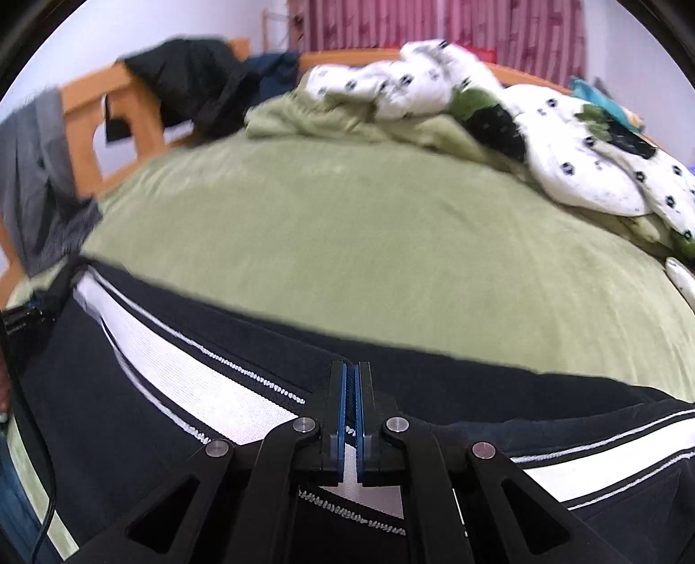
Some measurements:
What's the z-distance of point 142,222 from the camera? About 38.7 centimetres.
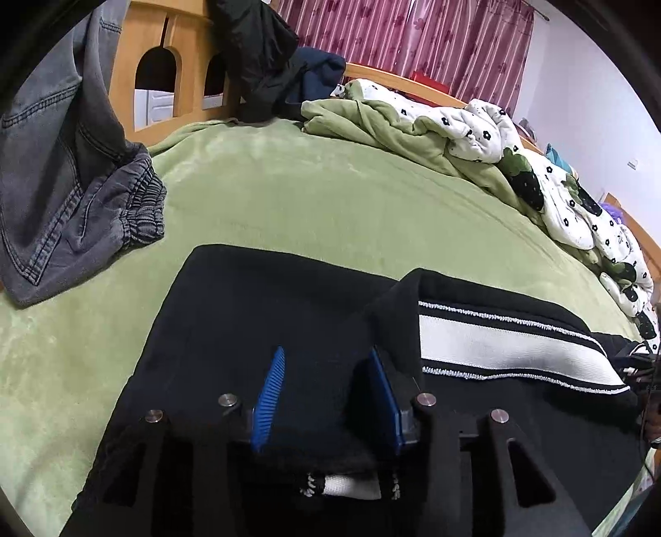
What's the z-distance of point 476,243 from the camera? About 31.6 centimetres.
